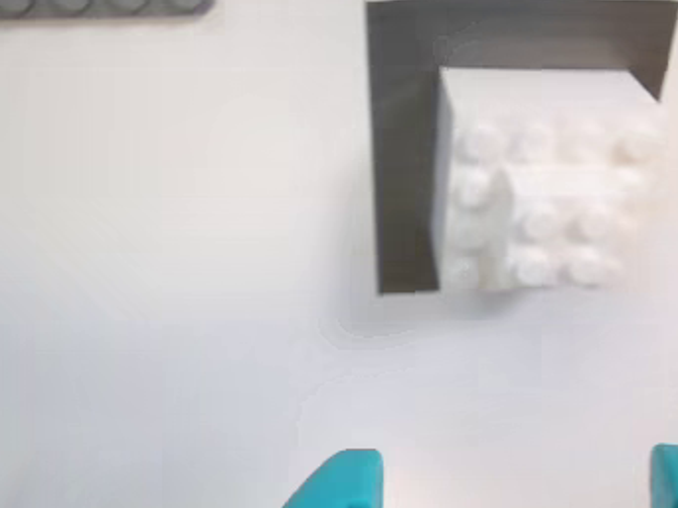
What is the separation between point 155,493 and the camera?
0.516ft

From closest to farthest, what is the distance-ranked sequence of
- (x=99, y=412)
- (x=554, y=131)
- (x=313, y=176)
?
(x=554, y=131), (x=313, y=176), (x=99, y=412)

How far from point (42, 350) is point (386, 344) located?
0.208 feet

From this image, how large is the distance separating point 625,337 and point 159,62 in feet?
0.32

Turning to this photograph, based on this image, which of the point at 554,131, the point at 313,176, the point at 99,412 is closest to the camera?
the point at 554,131

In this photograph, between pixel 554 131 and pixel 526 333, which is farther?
pixel 526 333

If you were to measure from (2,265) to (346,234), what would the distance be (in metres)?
0.06

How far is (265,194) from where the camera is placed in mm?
116

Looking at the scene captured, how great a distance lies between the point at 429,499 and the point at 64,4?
4.86 inches

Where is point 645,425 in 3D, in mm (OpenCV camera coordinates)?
(69, 39, 146)

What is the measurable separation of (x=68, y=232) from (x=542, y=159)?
7.8 centimetres

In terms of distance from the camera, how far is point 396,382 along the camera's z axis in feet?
0.46

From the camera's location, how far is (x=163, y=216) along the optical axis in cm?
11.9

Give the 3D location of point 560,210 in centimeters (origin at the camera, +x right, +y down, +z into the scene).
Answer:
(2.9, -0.6, 8.8)

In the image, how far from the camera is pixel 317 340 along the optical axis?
5.24 inches

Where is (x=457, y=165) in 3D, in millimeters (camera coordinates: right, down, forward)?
(16, -12, 92)

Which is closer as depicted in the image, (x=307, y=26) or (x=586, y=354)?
(x=307, y=26)

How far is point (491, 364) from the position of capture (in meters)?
0.14

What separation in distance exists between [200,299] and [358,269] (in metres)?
0.03

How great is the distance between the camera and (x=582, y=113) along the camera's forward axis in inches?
3.49

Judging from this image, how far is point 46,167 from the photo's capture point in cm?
11.4

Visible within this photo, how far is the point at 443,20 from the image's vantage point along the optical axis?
0.330 feet
